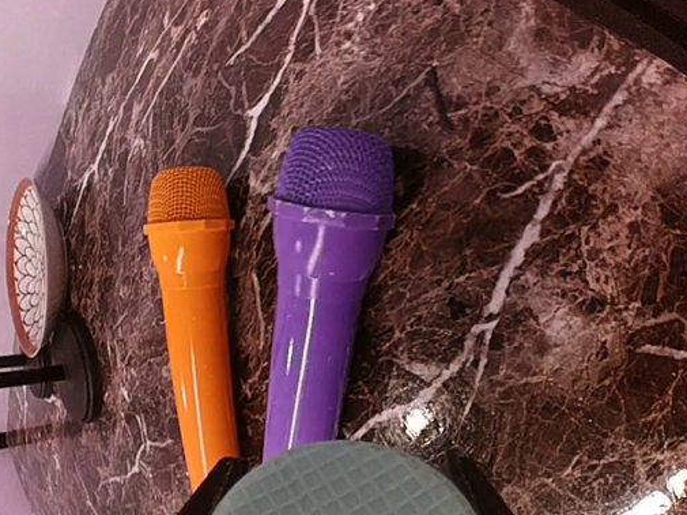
**Question:** Which way, and how far, should the hand shift sideways to be centered on the purple microphone at column 332, row 200?
**Answer:** Left 0.4 cm.

**Question:** Check the distance from my fingertips to the orange microphone at column 189, row 225.
A: 16.2 cm
B: 8.3 cm
**Answer:** A

